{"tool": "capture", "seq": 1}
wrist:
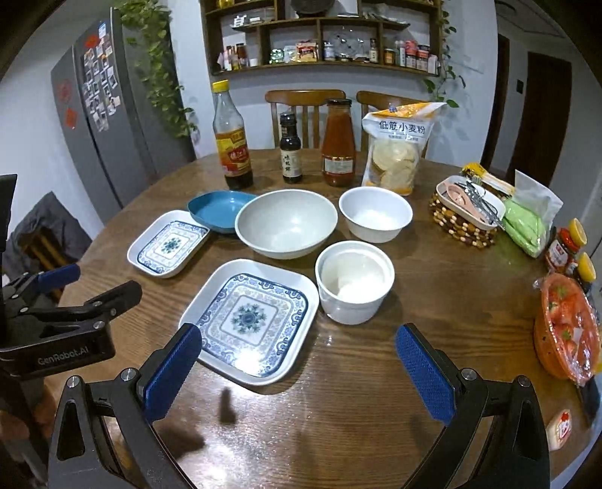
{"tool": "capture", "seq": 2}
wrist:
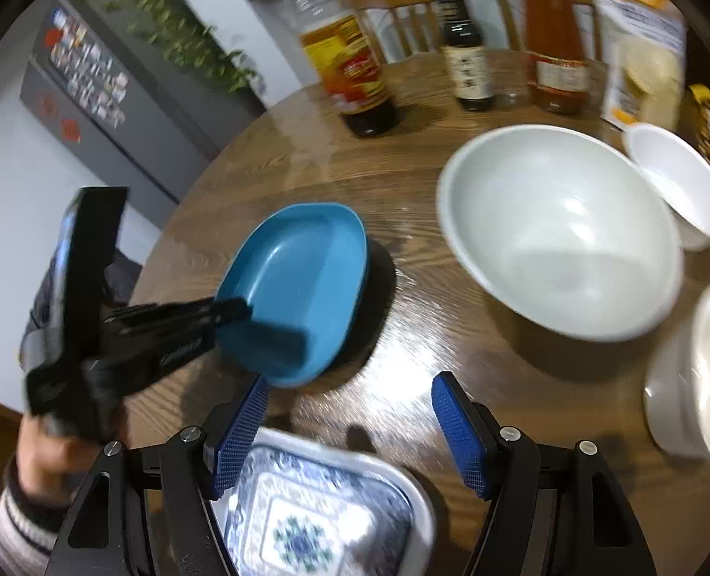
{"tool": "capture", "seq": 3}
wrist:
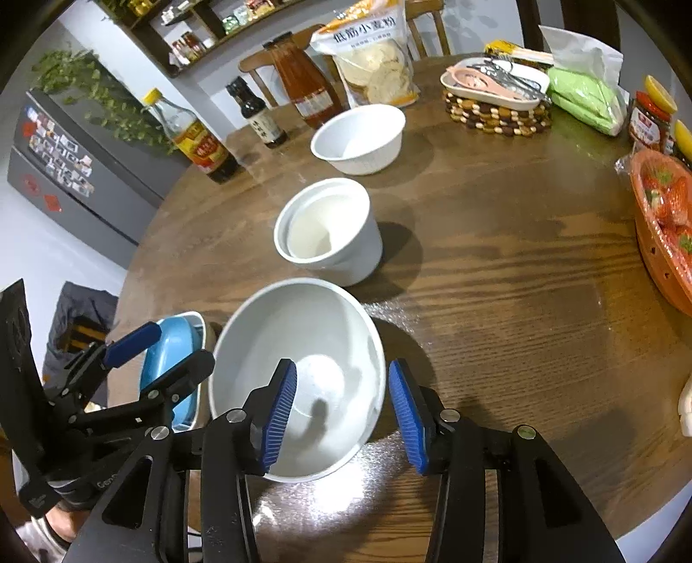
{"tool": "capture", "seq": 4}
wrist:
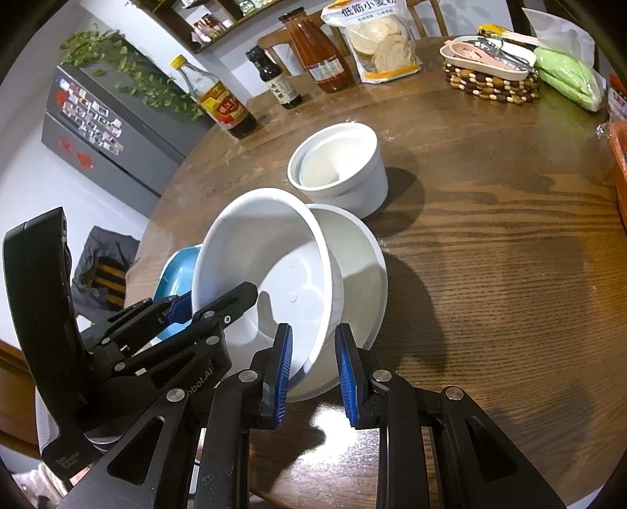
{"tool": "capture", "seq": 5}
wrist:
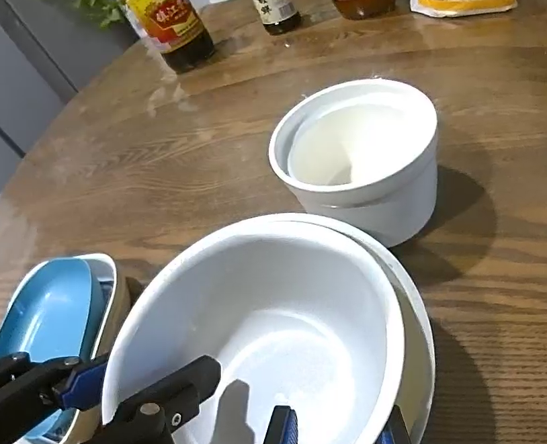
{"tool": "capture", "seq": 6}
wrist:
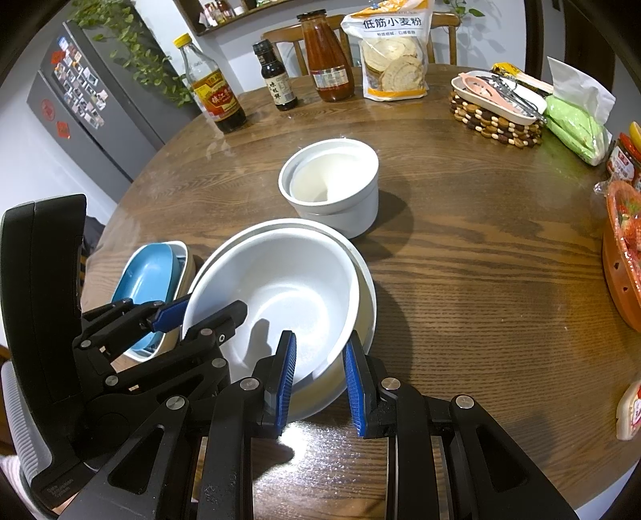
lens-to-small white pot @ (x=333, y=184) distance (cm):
22.0
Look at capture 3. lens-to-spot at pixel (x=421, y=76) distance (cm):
36.8
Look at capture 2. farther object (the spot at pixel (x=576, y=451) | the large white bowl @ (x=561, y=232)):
large white bowl @ (x=561, y=232)
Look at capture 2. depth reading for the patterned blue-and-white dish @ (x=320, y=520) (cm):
13.1
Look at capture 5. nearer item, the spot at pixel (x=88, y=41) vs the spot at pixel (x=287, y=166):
spot at pixel (x=287, y=166)
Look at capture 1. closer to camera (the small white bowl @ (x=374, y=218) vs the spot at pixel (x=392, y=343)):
spot at pixel (x=392, y=343)
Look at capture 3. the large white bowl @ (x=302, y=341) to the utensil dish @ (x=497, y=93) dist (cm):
37.0
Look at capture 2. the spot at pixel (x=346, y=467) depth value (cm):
13.7
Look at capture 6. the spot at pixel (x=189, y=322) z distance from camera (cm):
14.7
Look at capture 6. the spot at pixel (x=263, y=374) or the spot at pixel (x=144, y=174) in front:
spot at pixel (x=263, y=374)
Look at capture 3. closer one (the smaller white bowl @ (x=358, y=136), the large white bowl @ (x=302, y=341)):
large white bowl
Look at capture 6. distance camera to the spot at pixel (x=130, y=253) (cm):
33.9
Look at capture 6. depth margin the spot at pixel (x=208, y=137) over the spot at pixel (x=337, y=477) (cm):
31.2
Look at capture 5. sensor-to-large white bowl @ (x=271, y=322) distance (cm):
17.7
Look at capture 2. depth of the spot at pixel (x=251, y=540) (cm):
13.2
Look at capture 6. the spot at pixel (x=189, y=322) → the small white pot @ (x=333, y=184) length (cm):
16.9
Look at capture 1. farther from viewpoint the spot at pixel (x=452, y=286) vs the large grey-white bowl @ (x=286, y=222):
large grey-white bowl @ (x=286, y=222)
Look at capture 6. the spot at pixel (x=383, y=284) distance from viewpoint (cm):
19.6
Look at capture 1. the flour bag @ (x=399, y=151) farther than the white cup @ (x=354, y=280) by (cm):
10.3
